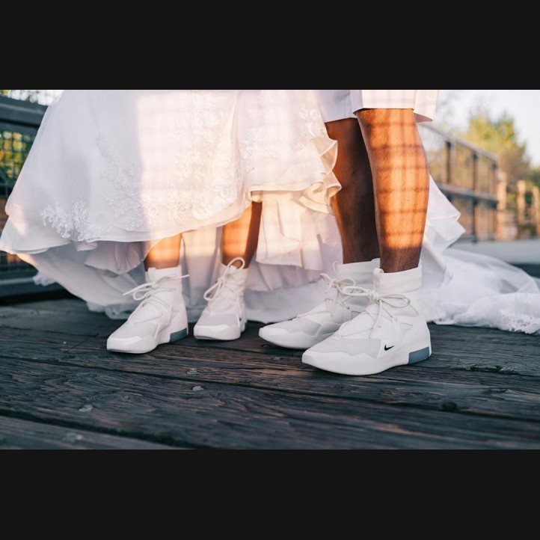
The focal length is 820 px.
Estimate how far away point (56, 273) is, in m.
2.475
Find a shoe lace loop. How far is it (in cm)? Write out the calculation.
Location: (378, 302)
Edge pixels: (343, 292), (407, 307)
Size in the image = √((407 − 343)² + (307 − 292)²) = 66 px
Real size ≈ 14.8 cm
Distance = focal length × real size ÷ size in the image = 820 × 14.8 ÷ 66 = 183.9 cm
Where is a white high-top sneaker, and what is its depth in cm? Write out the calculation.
Location: (378, 329)
Edge pixels: (324, 369), (420, 295)
Size in the image = √((420 − 324)² + (369 − 295)²) = 121 px
Real size ≈ 26.9 cm
Distance = focal length × real size ÷ size in the image = 820 × 26.9 ÷ 121 = 182.3 cm
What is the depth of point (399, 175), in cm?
183.4
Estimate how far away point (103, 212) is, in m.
2.142
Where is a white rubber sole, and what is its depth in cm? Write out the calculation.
Location: (372, 364)
Edge pixels: (304, 363), (431, 348)
Size in the image = √((431 − 304)² + (363 − 348)²) = 128 px
Real size ≈ 27.7 cm
Distance = focal length × real size ÷ size in the image = 820 × 27.7 ÷ 128 = 177.5 cm
